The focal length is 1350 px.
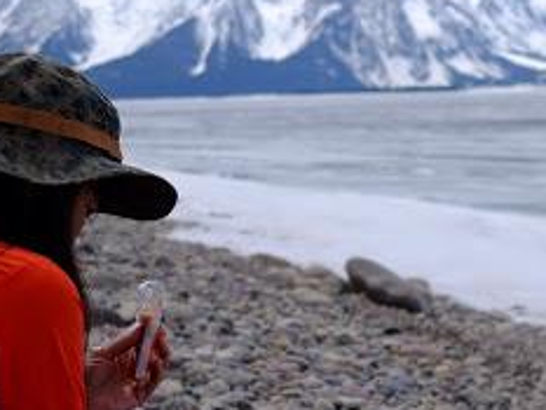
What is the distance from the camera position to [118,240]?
71.1 feet

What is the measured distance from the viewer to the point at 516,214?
99.3ft

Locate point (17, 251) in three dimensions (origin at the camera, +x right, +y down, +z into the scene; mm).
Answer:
(-586, 108, 3124)

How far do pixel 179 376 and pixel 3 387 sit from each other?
23.1ft

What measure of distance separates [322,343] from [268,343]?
55 centimetres

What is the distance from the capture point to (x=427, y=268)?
21.1 m

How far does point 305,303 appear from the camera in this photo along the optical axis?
15056mm

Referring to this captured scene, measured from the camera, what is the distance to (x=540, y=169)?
4765cm

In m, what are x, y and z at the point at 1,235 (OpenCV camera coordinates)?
(-0.68, 0.08, 3.39)

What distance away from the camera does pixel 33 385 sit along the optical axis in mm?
3094

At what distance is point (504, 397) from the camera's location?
407 inches

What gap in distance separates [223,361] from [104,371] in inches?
258

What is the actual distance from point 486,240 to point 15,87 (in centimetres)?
2175

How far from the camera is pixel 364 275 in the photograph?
1571 cm

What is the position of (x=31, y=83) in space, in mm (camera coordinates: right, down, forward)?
(-628, -317, 3543)

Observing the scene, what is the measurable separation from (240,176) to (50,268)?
43.7 metres

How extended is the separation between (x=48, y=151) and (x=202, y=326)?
30.2 ft

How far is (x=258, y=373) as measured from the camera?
1041 cm
